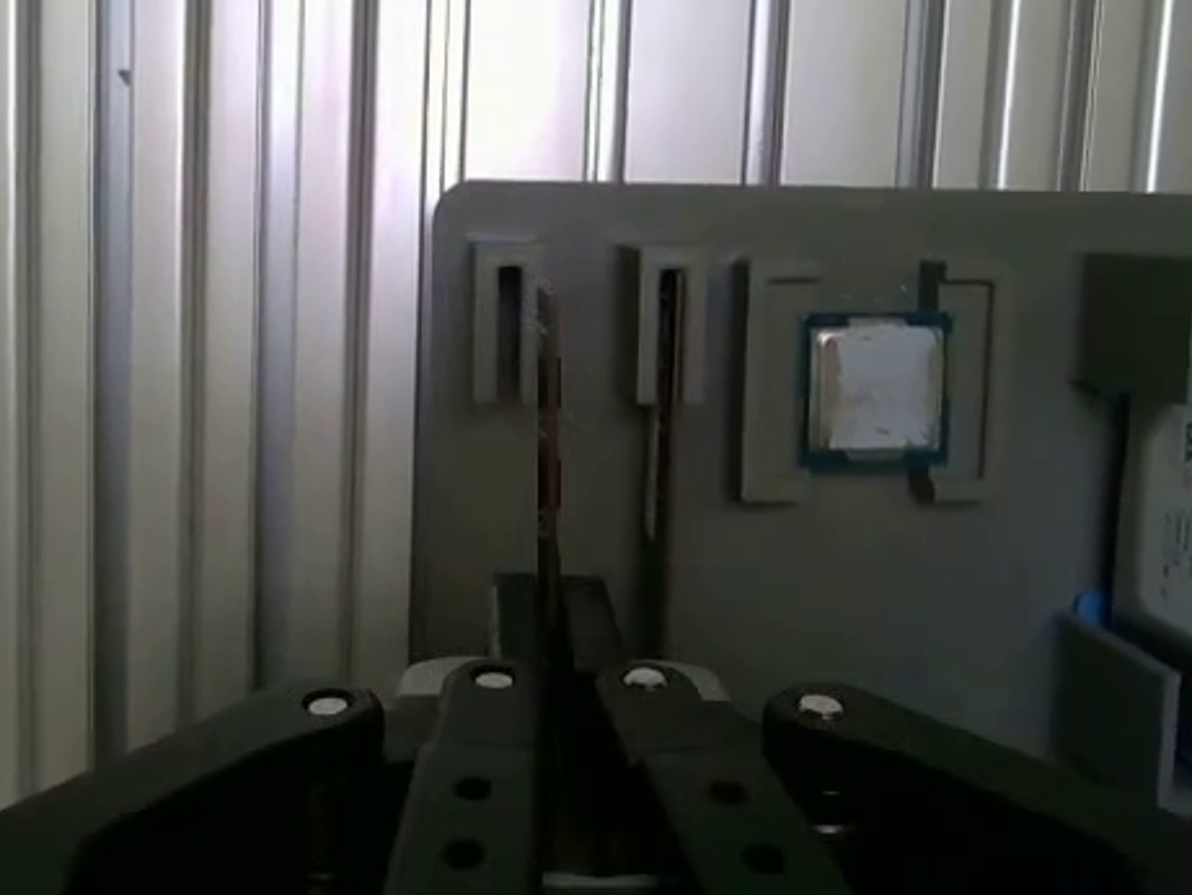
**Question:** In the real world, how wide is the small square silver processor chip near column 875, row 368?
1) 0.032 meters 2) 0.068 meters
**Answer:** 1)

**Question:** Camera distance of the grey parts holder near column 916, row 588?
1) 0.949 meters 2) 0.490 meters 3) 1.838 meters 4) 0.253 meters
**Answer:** 4)

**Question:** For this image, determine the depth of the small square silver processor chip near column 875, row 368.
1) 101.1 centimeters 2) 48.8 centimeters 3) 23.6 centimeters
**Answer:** 3)

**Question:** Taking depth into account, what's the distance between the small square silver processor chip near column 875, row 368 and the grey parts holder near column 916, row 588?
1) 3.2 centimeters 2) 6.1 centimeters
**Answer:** 2)

